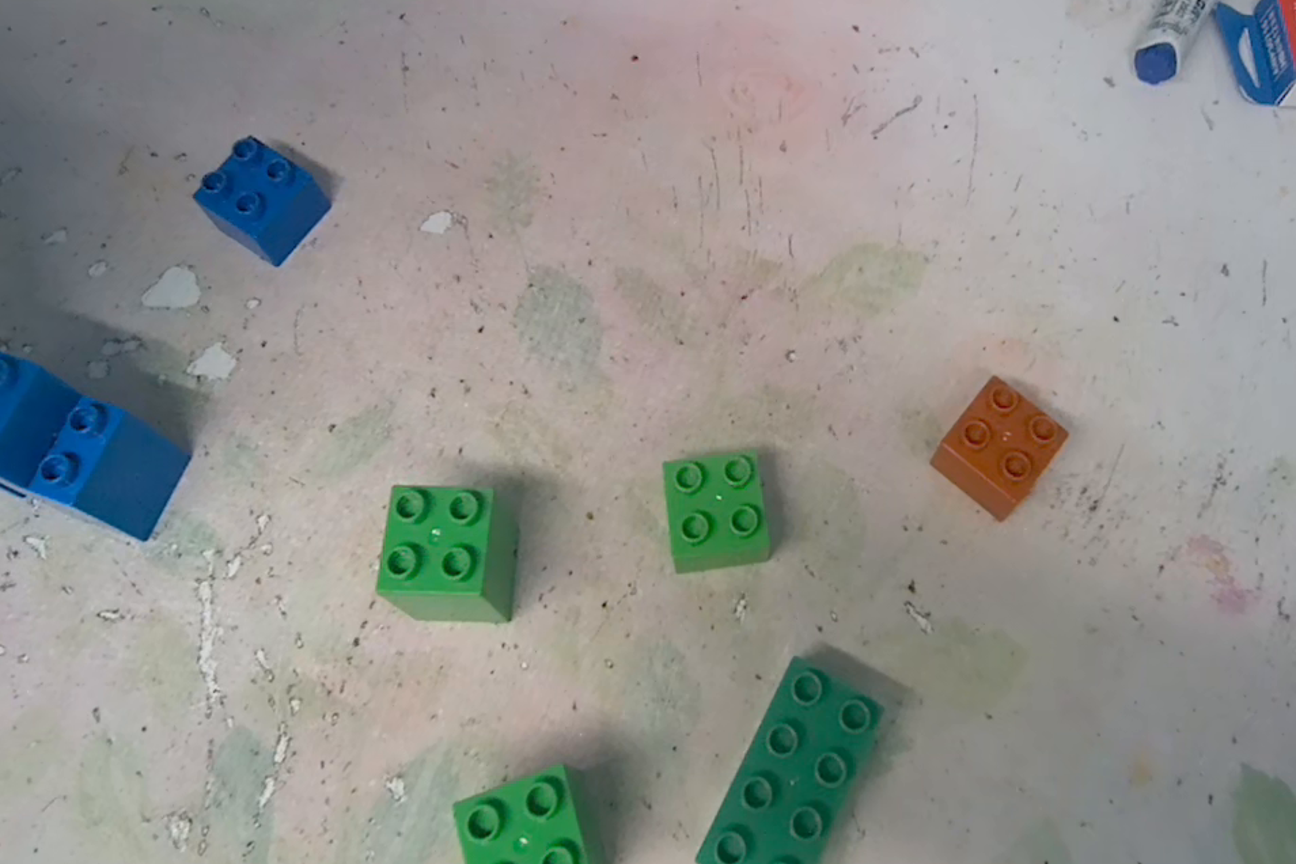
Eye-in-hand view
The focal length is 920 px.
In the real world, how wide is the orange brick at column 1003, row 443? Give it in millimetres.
Somewhere near 31 millimetres.
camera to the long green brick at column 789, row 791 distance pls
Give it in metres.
About 0.268 metres from the camera.
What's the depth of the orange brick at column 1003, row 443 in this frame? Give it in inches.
The camera is 11.9 inches from the orange brick at column 1003, row 443.
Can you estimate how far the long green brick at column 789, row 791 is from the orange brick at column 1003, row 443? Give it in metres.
About 0.125 metres, straight-line.
